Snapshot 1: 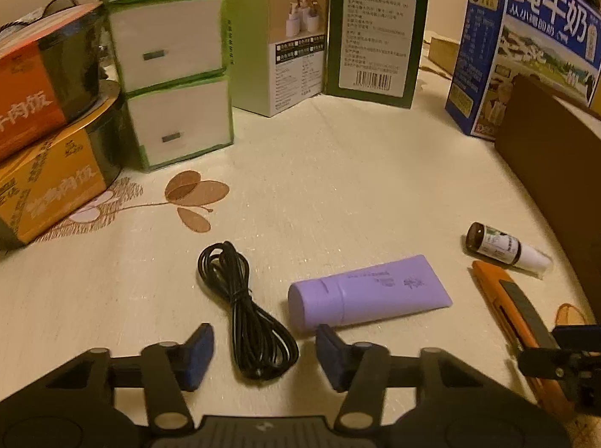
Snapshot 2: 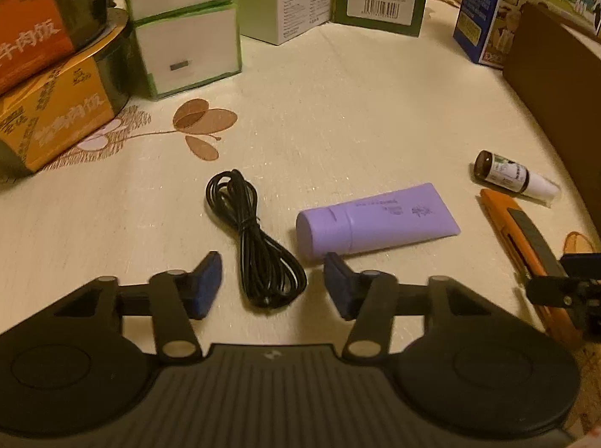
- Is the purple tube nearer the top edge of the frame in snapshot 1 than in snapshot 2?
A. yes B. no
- B.
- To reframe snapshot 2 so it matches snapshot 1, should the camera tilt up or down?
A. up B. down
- A.
